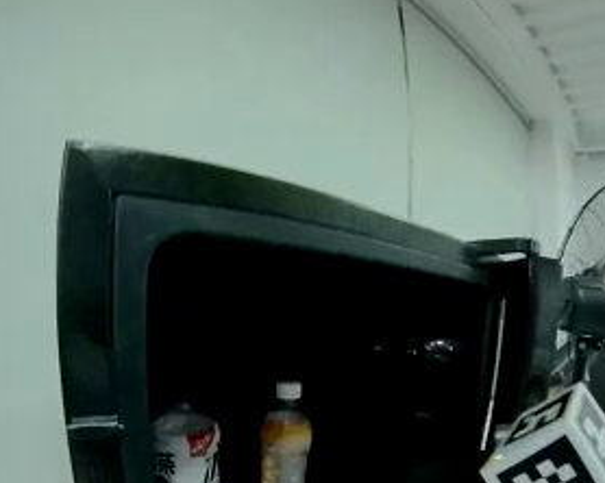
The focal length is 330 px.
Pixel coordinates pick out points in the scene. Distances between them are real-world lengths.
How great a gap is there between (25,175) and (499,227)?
2250 millimetres

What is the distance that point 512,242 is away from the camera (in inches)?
11.76

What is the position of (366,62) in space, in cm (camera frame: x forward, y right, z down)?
(129.2, 24.8, -70.3)

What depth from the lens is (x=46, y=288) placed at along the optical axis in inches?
22.95

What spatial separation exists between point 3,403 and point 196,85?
89.2 centimetres

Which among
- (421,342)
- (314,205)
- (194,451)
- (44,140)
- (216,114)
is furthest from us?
(216,114)

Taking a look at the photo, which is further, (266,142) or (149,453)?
(266,142)

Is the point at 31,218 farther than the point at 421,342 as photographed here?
Yes

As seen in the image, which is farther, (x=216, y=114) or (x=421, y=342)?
(x=216, y=114)

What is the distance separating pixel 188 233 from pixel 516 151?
2.765m

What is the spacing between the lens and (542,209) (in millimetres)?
2416

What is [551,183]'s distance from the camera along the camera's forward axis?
2.411 metres

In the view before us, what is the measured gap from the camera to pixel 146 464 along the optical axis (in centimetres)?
10.6

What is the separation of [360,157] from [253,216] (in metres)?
1.106

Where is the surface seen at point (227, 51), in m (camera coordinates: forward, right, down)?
(0.923, -0.197, -0.549)

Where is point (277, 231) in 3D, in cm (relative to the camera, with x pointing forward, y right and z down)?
(16.3, -1.2, -0.5)

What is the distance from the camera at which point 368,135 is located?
4.076ft

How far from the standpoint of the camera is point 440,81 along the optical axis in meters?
1.642

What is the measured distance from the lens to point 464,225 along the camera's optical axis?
5.447ft

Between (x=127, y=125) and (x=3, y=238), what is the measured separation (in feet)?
1.221

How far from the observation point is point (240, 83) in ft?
3.068

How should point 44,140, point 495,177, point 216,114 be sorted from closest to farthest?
point 44,140, point 216,114, point 495,177

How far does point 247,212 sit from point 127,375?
89mm
